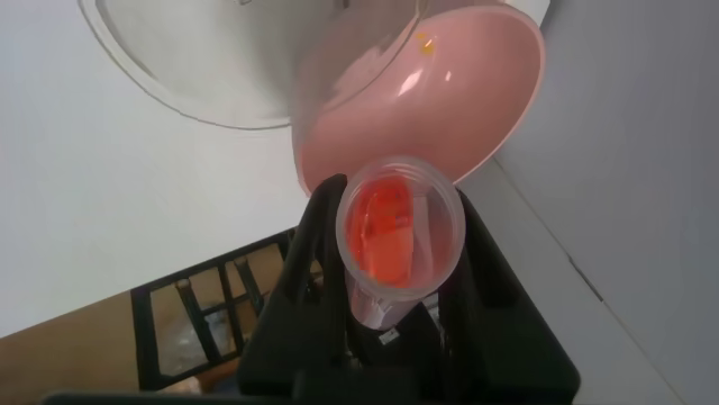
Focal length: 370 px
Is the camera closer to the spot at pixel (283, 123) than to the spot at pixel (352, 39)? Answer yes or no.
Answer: no
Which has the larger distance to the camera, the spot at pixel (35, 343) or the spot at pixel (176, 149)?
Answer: the spot at pixel (35, 343)
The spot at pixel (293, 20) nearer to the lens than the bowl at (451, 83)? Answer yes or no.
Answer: yes
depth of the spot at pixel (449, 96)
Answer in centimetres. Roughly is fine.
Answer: roughly 26 cm
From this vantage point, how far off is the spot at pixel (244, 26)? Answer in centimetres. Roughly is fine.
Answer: roughly 19 cm
